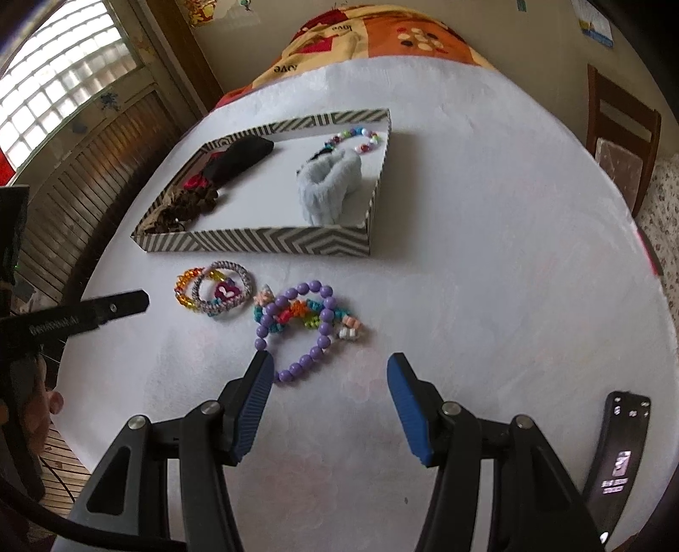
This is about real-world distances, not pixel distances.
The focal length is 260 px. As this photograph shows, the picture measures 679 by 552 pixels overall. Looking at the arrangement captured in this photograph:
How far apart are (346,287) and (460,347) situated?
0.096 metres

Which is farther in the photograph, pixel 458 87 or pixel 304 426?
pixel 458 87

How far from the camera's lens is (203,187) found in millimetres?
300

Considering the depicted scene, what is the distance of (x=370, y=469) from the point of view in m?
0.132

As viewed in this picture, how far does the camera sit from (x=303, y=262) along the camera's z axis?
8.78 inches

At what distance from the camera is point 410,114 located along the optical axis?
0.318 meters

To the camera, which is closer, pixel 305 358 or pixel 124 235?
pixel 305 358

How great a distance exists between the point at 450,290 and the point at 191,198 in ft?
1.077

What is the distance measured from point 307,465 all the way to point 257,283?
155 millimetres

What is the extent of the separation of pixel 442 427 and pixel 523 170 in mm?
309

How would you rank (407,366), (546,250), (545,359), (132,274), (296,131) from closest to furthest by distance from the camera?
(407,366)
(545,359)
(546,250)
(132,274)
(296,131)

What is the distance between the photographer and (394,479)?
12.5 centimetres

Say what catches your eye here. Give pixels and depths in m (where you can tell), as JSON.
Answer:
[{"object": "tabletop", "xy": [488, 276], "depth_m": 0.174}, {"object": "purple bead bracelet", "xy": [297, 336]}]

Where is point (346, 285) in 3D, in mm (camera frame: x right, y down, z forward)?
(15, -4, 201)

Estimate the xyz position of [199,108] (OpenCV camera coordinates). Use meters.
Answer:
(-0.441, -0.620, 0.649)

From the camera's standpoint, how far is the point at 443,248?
0.646 ft

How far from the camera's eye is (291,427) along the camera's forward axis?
15.7 cm

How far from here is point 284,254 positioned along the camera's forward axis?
23.3cm
